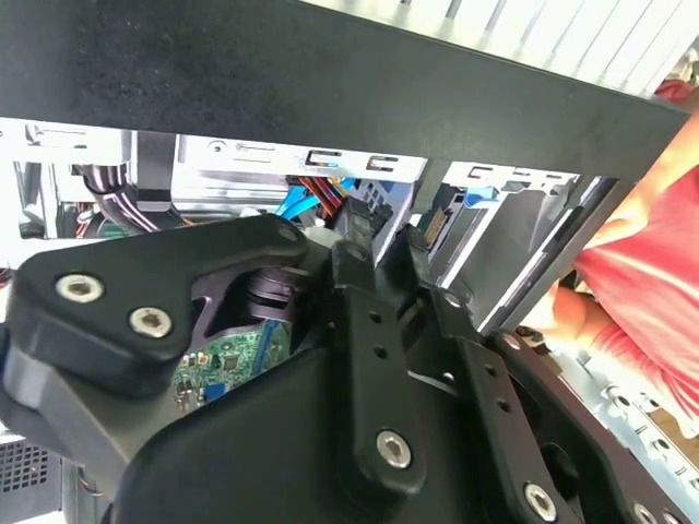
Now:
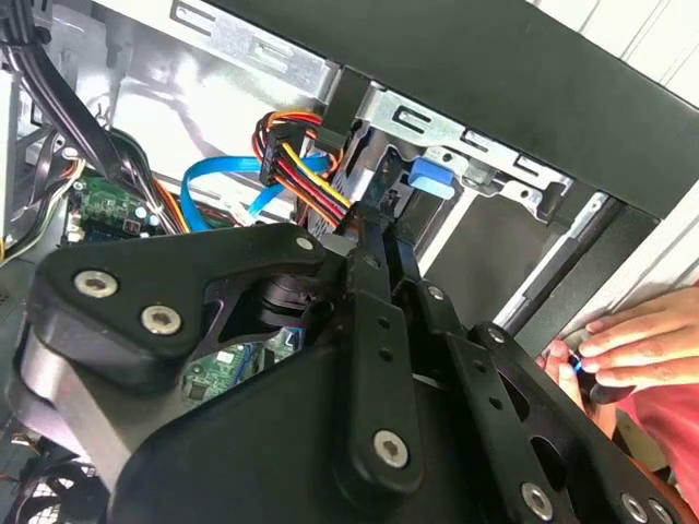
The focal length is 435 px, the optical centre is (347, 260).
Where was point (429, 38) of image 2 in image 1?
[502, 122]
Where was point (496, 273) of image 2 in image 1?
[502, 223]
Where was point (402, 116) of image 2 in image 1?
[474, 172]
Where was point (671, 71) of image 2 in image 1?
out of view
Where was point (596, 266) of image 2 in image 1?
[595, 221]
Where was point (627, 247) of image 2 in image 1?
[616, 203]
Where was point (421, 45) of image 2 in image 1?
[496, 128]
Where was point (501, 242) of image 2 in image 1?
hidden
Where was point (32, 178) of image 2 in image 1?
hidden
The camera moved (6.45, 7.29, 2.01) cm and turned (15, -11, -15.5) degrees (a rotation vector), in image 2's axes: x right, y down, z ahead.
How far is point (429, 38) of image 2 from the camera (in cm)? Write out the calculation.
In image 1: (502, 122)
Lens distortion: small
Corrected for the turn = (502, 122) rotated by (-15, 11, 15.5) degrees = (615, 292)
Parallax in y = 292 - 38 = 254 px
Pixels from centre = 292 - 260 = 32 px
Depth = (focal length * move down - pixels from centre * move ahead) / parallax = (435 * 7.29 - 32 * 2.01) / 254 = (3171.15 - 64.32) / 254 = 3106.83 / 254 = 12.2 cm
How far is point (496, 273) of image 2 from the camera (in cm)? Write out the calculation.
In image 1: (502, 223)
Lens distortion: small
Corrected for the turn = (502, 223) rotated by (-15, 11, 15.5) degrees = (598, 400)
Parallax in y = 400 - 273 = 127 px
Pixels from centre = 400 - 260 = 140 px
Depth = (focal length * move down - pixels from centre * move ahead) / parallax = (435 * 7.29 - 140 * 2.01) / 127 = (3171.15 - 281.4) / 127 = 2889.75 / 127 = 22.8 cm
